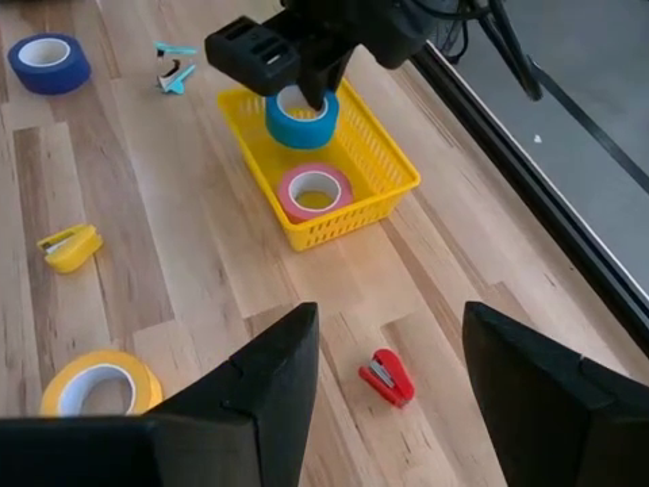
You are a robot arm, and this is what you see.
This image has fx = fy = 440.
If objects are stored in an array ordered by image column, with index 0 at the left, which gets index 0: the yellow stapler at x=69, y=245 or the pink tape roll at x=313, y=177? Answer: the yellow stapler
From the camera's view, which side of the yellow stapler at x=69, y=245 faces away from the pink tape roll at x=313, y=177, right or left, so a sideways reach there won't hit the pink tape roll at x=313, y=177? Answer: left
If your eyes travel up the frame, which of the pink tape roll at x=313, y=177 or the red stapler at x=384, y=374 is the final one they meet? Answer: the pink tape roll
